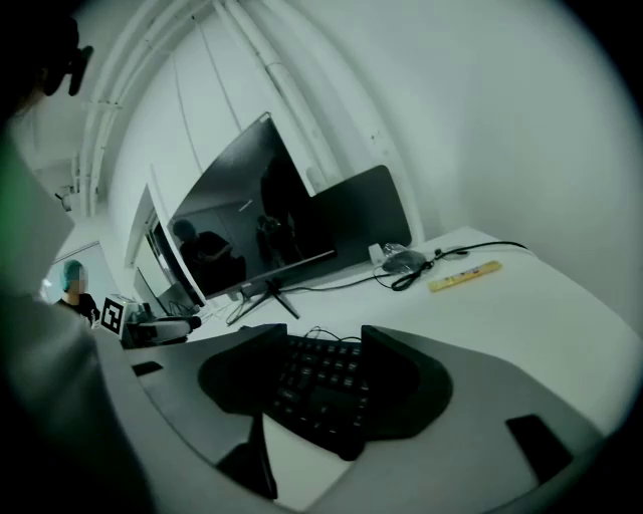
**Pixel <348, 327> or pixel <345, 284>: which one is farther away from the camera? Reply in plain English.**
Checking pixel <348, 327> against pixel <345, 284>, the farther from the camera turns out to be pixel <345, 284>.

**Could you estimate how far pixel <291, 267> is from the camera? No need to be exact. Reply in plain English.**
The z-distance from the camera to pixel <291, 267> is 38 cm.

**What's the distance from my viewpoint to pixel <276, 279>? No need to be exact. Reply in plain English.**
Pixel <276, 279> lies at roughly 56 cm from the camera.

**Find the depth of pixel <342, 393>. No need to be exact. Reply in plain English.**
In camera coordinates, pixel <342, 393> has a depth of 14 cm.

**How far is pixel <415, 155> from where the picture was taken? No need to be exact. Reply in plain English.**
The z-distance from the camera to pixel <415, 155> is 39 cm.

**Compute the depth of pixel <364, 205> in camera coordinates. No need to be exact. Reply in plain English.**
In this image, the depth of pixel <364, 205> is roughly 40 cm.

